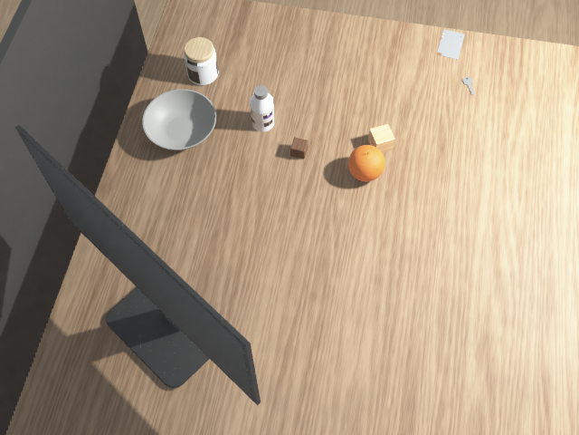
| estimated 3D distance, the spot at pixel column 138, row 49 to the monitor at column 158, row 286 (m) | 1.11 |
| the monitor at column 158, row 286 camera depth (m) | 1.20 |
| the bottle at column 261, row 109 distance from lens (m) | 1.63 |
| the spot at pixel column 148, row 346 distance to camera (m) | 1.45 |
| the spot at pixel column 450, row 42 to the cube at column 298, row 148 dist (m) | 0.51 |
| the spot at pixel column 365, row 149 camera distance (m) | 1.59 |
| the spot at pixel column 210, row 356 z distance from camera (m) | 1.30 |
